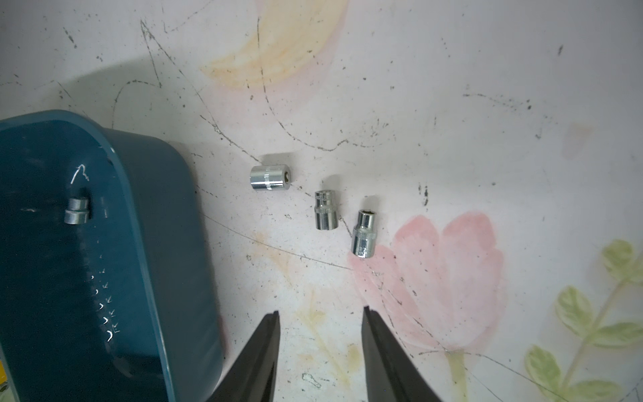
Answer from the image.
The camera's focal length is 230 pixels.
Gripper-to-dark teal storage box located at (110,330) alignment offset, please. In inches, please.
left 8.7 inches / down 5.4 inches
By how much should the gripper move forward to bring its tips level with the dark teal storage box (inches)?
3.6 inches
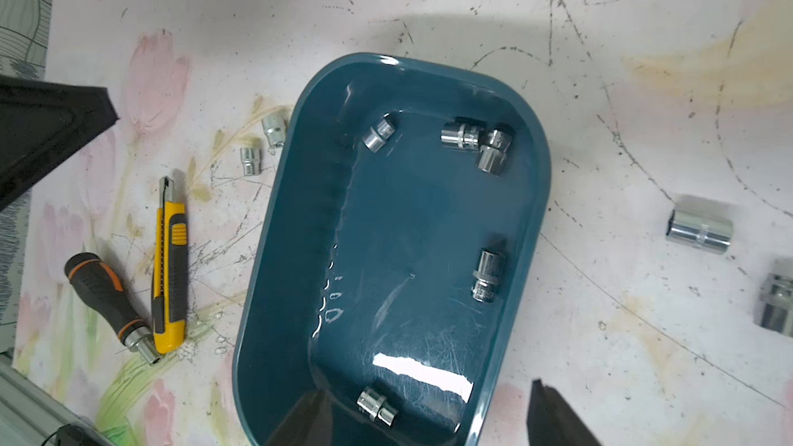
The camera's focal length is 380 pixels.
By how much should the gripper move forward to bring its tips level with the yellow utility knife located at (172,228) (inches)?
9.9 inches
